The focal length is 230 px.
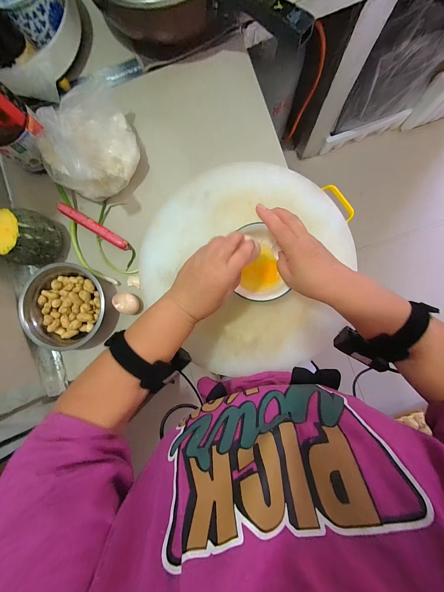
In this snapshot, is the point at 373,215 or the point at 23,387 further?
the point at 373,215

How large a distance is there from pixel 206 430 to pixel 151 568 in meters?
0.097

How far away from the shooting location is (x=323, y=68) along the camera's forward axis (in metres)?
0.785

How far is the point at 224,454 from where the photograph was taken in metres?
0.205

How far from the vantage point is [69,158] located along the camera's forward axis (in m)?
0.334

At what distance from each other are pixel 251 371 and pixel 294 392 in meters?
0.183

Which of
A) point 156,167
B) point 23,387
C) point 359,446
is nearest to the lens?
point 359,446

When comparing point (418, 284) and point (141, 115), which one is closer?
point (141, 115)

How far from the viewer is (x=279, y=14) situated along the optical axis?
0.370 meters

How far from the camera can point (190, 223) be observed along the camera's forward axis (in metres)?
0.462

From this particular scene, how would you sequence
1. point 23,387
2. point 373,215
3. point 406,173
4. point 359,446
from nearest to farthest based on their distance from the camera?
point 359,446 < point 23,387 < point 406,173 < point 373,215

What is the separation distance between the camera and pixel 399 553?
13.7 cm

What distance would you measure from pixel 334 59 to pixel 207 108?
583 millimetres

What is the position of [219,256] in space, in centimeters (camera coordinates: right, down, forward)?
(-0.3, -4.7, 27.5)

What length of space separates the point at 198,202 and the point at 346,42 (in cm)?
76.0

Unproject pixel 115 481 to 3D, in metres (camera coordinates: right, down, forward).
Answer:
(-0.098, 0.170, 0.213)

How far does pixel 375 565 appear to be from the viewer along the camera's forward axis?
0.137 m

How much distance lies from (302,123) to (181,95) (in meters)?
0.780

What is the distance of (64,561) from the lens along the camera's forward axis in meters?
0.157

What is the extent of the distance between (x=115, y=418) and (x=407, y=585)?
0.244 metres

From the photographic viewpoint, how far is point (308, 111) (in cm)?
98.1

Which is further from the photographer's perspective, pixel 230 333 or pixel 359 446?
pixel 230 333

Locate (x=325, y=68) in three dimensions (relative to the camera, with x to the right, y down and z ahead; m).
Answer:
(0.348, -0.766, 0.784)
